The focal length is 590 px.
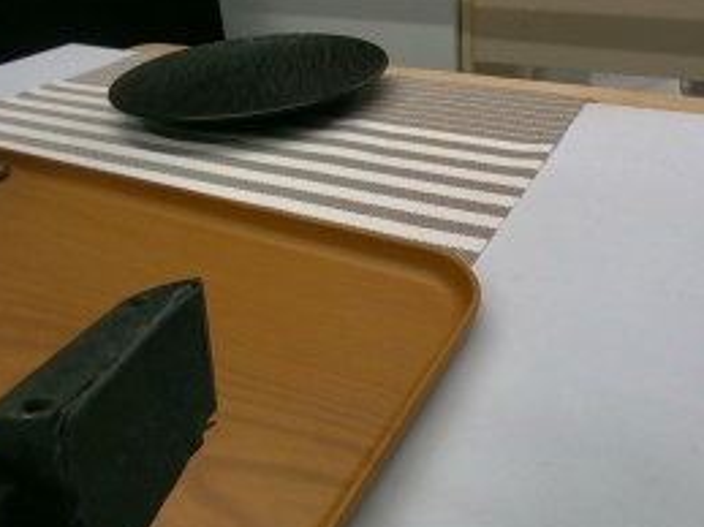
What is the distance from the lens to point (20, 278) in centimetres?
28.1

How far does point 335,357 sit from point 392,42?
1.484 m

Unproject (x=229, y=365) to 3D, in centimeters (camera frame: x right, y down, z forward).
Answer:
(-4.3, 3.7, 21.8)

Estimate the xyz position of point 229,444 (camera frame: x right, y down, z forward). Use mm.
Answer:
(-37, 56, 188)

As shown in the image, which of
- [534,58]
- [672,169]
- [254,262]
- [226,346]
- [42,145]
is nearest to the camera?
[226,346]

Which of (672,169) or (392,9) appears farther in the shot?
(392,9)

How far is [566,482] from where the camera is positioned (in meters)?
0.164

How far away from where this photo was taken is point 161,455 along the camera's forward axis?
79 mm

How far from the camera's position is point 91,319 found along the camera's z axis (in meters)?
0.249

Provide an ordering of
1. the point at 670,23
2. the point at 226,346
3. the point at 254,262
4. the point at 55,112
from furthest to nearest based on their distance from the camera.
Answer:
the point at 670,23, the point at 55,112, the point at 254,262, the point at 226,346

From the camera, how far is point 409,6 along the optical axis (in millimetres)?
1483

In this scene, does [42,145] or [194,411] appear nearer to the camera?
[194,411]

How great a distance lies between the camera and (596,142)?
1.146 feet

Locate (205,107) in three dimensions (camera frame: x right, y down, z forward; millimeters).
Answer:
(-105, -113, 441)

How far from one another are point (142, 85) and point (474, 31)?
46.68 inches

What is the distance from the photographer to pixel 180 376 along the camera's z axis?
84 mm

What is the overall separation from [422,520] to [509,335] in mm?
82

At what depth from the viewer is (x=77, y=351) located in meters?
0.074

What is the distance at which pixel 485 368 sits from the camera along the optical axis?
205 mm

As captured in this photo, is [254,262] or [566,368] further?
[254,262]

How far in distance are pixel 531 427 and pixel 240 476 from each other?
0.293 feet

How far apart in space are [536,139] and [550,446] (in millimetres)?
235

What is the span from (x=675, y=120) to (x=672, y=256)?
0.163 meters
